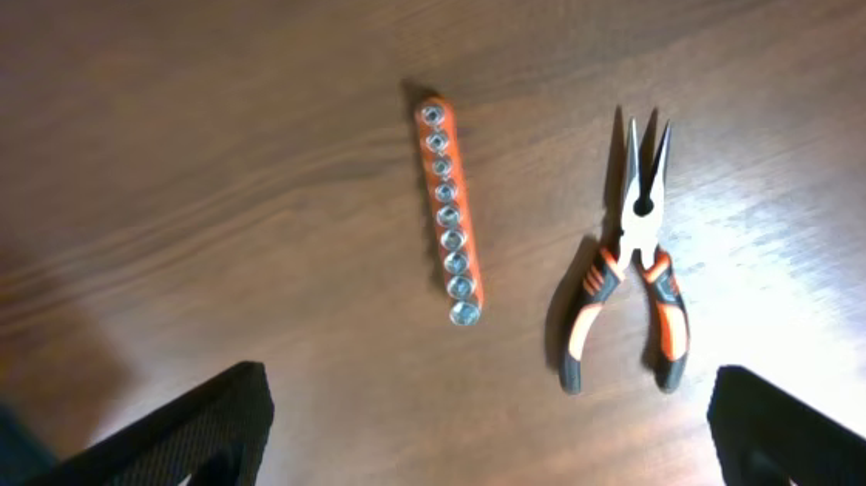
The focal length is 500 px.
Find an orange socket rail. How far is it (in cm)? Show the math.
Pixel: (434, 113)
Edges: (432, 214), (469, 208)
Size in pixels = sqrt((469 - 432)^2 + (214 - 208)^2) = 37 px
Real size: about 2.0 cm
Depth = focal length * real size / size in pixels = 500 * 2.0 / 37 = 27.0 cm
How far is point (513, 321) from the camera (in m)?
0.30
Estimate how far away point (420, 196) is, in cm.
27.0
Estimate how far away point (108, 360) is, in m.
0.30
